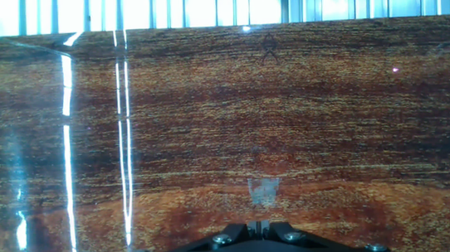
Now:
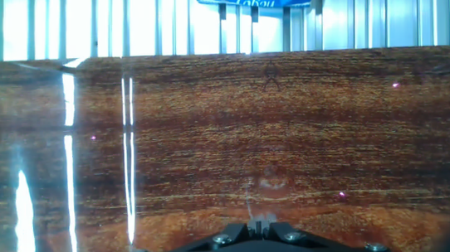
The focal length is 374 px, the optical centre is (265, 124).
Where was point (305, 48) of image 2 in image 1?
[304, 18]
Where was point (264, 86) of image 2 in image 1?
[262, 60]
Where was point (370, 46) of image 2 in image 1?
[372, 15]
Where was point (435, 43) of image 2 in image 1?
[439, 11]
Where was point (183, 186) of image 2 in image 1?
[180, 163]
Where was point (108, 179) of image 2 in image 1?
[103, 156]
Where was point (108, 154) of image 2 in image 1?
[103, 131]
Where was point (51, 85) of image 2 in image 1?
[44, 61]
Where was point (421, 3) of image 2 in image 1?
out of view
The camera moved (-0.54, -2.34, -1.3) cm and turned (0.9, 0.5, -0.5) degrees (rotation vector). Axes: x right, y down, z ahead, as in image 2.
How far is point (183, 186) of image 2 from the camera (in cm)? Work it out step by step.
Match in image 1: (180, 163)
Lens distortion: small
Corrected for the turn = (180, 163) rotated by (-0.9, -0.5, 0.5) degrees = (176, 168)
Shift in y = 168 - 186 = -18 px
Pixels from centre = 168 - 124 = 44 px
Depth = (focal length × move down - pixels from centre × move ahead) / shift = (374 × (-2.34) - 44 × (-1.3)) / (-18) = (-875.16 - (-57.2)) / (-18) = -817.96 / (-18) = 45.4 cm
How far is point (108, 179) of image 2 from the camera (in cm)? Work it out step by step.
Match in image 1: (103, 156)
Lens distortion: small
Corrected for the turn = (103, 156) rotated by (-0.9, -0.5, 0.5) degrees = (99, 161)
Shift in y = 161 - 179 = -18 px
Pixels from centre = 161 - 124 = 37 px
Depth = (focal length × move down - pixels from centre × move ahead) / shift = (374 × (-2.34) - 37 × (-1.3)) / (-18) = (-875.16 - (-48.1)) / (-18) = -827.06 / (-18) = 45.9 cm
